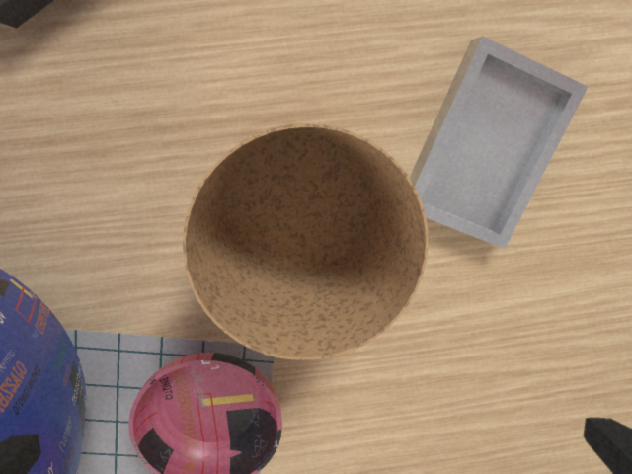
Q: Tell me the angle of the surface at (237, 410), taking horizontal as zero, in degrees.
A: 0
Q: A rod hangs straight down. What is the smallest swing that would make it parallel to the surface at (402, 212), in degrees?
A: 2
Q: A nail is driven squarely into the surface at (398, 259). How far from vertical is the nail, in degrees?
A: 88
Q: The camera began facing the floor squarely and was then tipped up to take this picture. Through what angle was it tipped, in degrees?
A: 16
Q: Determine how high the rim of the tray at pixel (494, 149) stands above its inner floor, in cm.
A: 0.8
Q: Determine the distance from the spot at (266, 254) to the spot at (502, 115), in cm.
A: 14.5
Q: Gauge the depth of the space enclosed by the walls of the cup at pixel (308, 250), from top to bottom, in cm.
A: 8.4
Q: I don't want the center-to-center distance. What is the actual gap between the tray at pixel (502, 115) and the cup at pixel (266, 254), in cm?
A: 1.5
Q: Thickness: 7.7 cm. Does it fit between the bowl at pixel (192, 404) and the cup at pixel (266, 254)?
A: no
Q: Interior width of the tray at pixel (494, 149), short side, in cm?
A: 4.9
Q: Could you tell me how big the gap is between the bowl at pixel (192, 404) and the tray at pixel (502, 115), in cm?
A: 11.9
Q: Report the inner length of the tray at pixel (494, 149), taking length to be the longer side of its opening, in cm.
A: 7.9
